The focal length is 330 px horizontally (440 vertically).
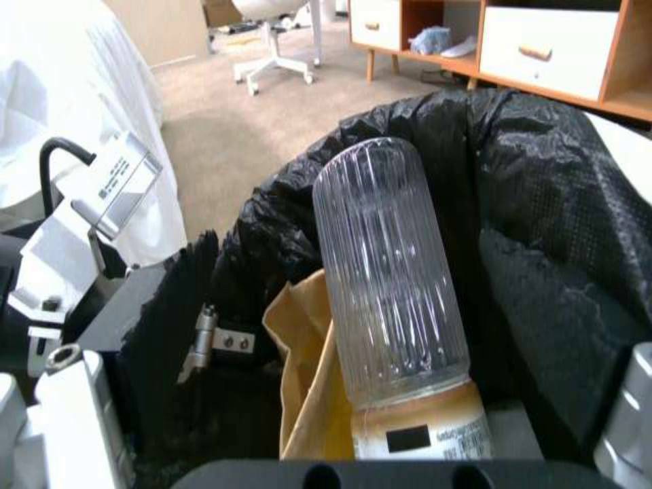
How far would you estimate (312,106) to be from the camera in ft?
6.05

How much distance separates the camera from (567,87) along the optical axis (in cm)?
108.8

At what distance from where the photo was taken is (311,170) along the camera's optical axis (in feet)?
0.59

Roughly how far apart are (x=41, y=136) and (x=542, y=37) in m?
1.39

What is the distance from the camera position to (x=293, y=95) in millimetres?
2030

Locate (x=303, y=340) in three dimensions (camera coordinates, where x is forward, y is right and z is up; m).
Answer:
(0.212, -0.015, -0.046)

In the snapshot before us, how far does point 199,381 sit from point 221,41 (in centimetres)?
442.3

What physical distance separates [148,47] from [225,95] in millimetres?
1408

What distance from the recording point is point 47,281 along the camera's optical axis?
0.16 m

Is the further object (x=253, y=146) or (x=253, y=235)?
(x=253, y=146)

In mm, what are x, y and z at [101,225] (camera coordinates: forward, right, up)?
(173, -119, 8)

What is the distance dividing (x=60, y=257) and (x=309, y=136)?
1434 mm

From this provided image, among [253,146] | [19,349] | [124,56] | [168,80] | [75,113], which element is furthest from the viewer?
[168,80]

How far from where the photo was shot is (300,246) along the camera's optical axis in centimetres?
19.5

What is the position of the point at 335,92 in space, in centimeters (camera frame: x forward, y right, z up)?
(198.1, 5.3, 68.6)

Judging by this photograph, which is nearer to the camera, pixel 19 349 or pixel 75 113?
pixel 19 349

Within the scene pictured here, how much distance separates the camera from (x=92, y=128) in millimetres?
460

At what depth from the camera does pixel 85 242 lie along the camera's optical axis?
17.3 centimetres

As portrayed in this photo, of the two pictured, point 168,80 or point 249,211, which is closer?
point 249,211

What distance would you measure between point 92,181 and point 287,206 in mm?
103

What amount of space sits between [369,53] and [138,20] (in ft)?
7.27

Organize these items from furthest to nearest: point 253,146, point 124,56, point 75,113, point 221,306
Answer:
point 253,146, point 124,56, point 75,113, point 221,306

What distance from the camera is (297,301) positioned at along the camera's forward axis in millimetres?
207
